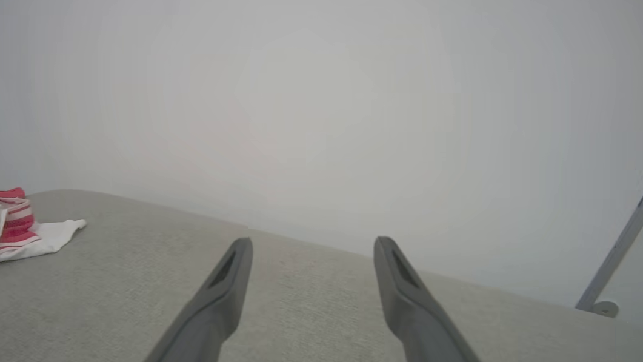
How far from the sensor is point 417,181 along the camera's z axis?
0.48m

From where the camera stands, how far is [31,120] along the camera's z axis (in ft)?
2.15

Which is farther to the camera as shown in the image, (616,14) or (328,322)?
(616,14)

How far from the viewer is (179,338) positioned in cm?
6.7

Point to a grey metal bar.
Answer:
(639,219)

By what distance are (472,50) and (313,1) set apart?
232 millimetres

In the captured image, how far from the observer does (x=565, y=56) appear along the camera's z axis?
0.39 meters

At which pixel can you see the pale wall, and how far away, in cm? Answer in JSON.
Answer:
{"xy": [306, 98], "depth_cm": 48.6}

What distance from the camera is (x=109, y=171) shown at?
64.2 centimetres

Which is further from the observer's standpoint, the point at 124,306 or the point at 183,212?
the point at 183,212

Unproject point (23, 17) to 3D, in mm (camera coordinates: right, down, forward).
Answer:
(-613, -340, 566)

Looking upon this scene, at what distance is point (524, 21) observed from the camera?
39.3 cm

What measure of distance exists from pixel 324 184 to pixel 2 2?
2.542 ft

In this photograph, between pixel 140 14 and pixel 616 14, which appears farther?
pixel 140 14

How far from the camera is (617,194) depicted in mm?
428

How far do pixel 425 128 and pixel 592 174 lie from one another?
0.772ft

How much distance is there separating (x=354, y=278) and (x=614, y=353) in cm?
26.6

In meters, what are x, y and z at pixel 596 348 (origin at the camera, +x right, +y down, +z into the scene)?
(0.273, 0.166, 0.293)

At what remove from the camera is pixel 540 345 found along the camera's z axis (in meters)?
0.29
